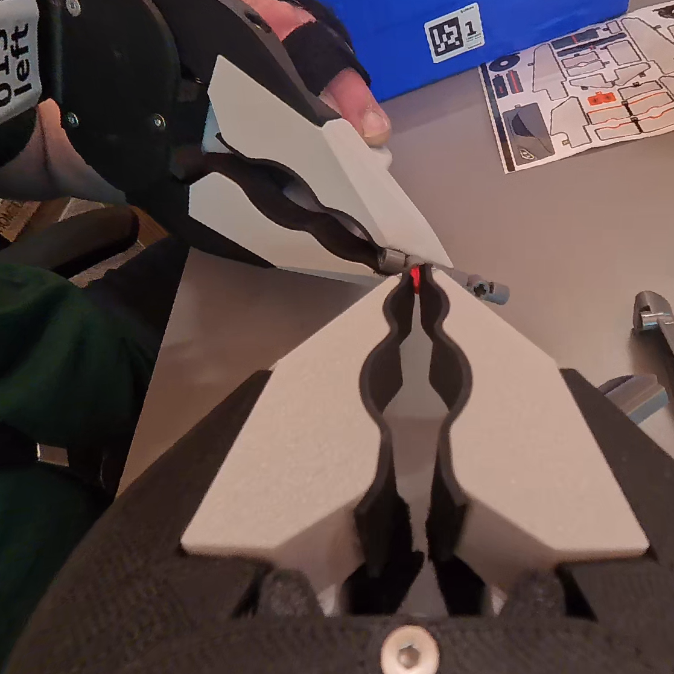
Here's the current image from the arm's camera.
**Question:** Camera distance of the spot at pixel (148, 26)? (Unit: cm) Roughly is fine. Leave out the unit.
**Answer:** 17

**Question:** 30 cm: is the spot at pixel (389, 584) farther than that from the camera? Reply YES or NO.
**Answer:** NO

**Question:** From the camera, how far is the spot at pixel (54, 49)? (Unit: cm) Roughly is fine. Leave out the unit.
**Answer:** 19

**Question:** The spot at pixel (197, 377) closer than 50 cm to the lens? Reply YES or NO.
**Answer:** YES

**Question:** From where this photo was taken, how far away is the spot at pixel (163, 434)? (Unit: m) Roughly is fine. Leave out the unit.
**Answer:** 0.27

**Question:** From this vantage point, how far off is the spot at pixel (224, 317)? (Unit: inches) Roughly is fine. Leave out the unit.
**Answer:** 12

